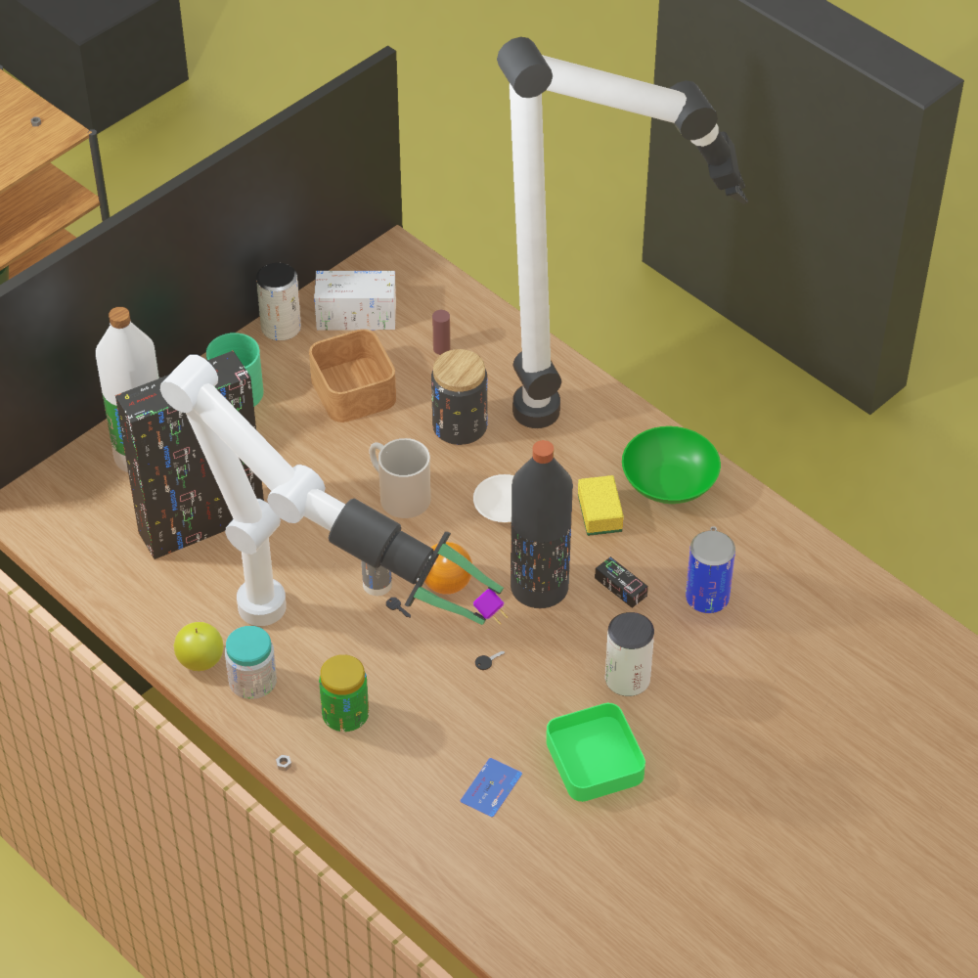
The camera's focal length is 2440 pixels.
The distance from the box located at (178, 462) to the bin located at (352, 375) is 1.5 feet.
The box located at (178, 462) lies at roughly 11.7 feet from the camera.
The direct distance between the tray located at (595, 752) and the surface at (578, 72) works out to 3.1 feet.
